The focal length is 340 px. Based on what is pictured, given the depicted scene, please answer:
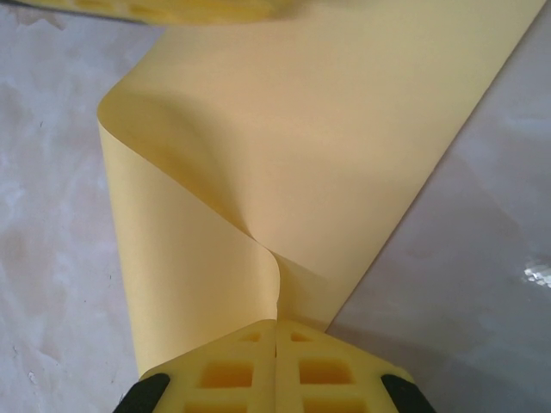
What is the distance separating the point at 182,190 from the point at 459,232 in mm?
81

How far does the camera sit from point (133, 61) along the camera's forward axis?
0.418 feet

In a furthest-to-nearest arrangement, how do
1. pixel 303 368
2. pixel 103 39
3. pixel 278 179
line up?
pixel 103 39 > pixel 278 179 > pixel 303 368

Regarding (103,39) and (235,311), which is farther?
(103,39)

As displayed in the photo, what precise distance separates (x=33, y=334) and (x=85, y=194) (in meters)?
0.068

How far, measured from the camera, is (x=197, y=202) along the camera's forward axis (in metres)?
0.109

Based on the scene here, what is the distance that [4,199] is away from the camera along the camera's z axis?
159 mm

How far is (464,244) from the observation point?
80 mm

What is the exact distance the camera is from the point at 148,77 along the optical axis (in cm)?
12.2

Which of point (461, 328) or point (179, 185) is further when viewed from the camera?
point (179, 185)

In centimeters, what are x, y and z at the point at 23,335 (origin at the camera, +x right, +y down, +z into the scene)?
(-11.1, 5.5, 14.8)

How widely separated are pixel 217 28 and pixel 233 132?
0.038 m

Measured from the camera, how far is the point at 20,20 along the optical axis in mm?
160

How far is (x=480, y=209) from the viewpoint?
0.258 ft

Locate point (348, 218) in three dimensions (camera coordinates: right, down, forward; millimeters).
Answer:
(19, 2, 90)

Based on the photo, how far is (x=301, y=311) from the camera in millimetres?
94

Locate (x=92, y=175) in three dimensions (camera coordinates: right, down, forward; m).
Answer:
(-0.073, -0.014, 0.134)

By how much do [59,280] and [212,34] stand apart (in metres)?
0.115

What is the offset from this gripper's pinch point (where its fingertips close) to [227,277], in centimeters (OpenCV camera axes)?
(-1.5, -1.5, 1.0)

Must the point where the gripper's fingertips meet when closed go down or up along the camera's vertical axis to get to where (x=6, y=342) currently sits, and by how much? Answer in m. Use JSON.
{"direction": "down", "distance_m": 0.025}

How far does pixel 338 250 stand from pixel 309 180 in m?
0.021

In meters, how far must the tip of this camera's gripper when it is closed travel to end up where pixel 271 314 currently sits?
0.007

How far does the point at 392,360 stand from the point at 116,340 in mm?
97

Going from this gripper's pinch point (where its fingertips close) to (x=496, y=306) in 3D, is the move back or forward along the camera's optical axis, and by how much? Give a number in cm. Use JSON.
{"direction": "back", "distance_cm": 1.7}

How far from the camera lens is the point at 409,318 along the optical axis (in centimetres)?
8.4

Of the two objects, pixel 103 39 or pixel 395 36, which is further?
pixel 103 39

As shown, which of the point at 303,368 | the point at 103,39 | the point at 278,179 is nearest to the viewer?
the point at 303,368
